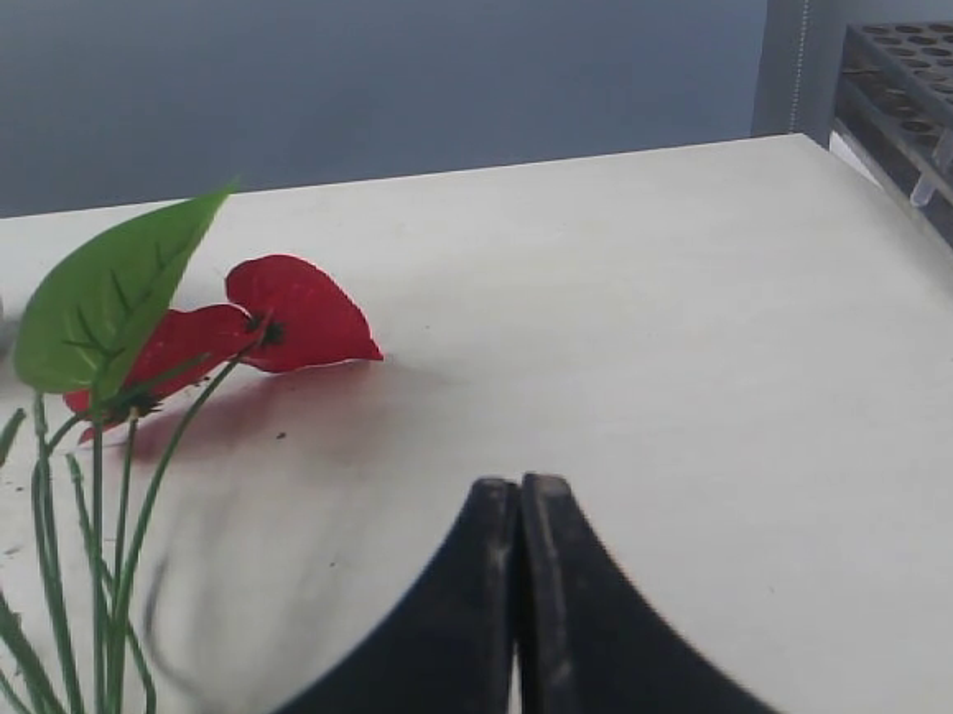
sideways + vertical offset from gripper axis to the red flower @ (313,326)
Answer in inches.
4.1 left; 3.0 down
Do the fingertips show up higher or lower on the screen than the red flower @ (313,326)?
Lower
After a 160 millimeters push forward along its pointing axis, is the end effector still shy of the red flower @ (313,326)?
Yes
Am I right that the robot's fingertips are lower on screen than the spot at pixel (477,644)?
No
